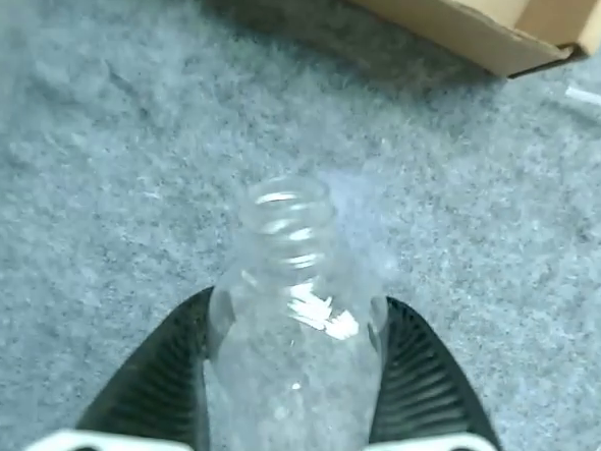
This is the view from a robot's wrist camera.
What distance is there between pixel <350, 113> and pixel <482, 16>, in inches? 2.1 in
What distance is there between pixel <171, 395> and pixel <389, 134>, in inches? 4.3 in
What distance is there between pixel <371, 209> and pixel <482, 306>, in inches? 2.2 in
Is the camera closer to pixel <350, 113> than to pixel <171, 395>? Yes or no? no
